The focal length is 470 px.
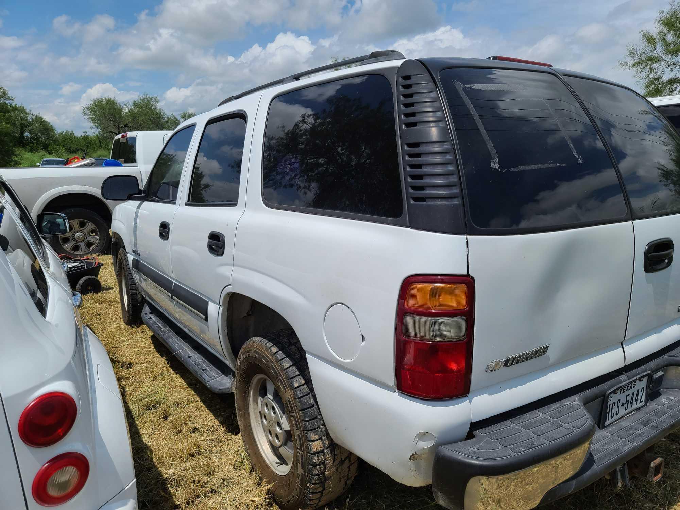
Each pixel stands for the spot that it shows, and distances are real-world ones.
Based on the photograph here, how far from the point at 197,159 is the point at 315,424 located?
6.23ft

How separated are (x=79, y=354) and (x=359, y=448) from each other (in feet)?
3.26

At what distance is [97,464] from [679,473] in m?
2.74

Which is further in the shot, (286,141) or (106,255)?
(106,255)

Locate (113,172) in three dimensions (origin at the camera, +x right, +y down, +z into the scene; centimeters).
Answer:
(-385, -140, 795)

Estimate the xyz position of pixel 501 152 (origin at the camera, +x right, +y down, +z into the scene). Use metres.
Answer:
(0.56, -0.35, 1.61)

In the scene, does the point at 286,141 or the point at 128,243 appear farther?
the point at 128,243

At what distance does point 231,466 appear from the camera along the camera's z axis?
2574mm

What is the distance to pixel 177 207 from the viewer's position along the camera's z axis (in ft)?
10.1

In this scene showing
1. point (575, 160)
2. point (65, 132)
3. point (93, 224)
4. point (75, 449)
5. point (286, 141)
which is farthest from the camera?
point (65, 132)

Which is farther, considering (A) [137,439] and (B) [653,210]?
(A) [137,439]

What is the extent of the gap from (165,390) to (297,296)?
2175 mm

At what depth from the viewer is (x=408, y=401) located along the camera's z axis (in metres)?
1.51

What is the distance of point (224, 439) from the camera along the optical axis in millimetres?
2850

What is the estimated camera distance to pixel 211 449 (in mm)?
2750

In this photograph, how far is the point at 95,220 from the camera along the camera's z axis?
25.3 ft

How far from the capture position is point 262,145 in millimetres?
2314

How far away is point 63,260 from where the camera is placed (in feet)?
21.5

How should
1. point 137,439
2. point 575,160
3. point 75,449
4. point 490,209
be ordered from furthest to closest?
1. point 137,439
2. point 575,160
3. point 490,209
4. point 75,449

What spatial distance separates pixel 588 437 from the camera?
1.54m

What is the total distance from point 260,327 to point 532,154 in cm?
163

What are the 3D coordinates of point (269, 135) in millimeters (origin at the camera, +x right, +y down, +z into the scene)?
(-346, -584, 2291)

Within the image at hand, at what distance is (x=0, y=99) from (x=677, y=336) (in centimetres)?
5215
